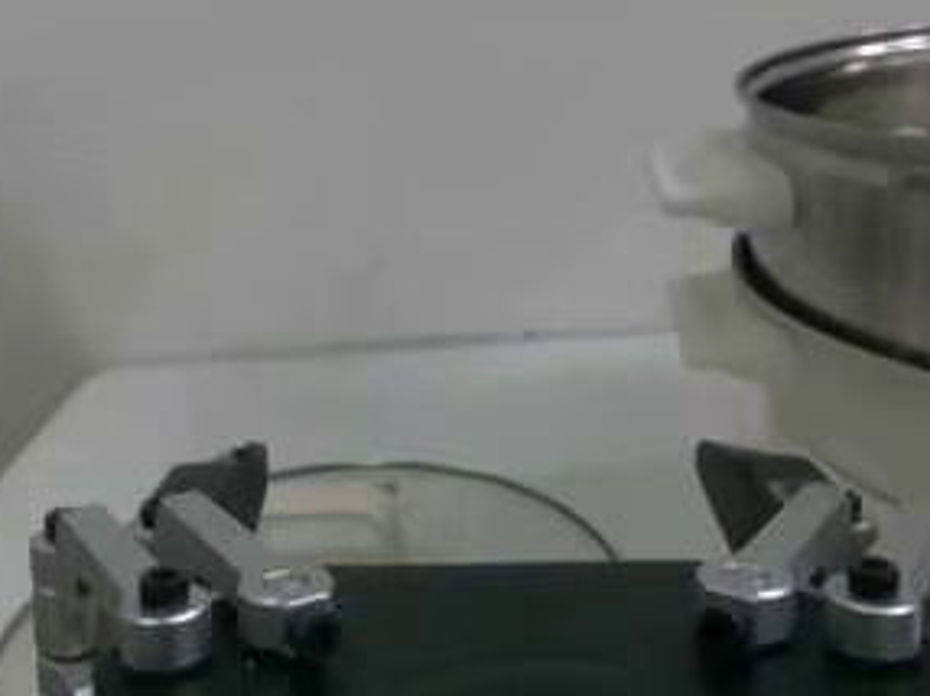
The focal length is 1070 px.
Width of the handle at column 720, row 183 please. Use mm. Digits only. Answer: 48
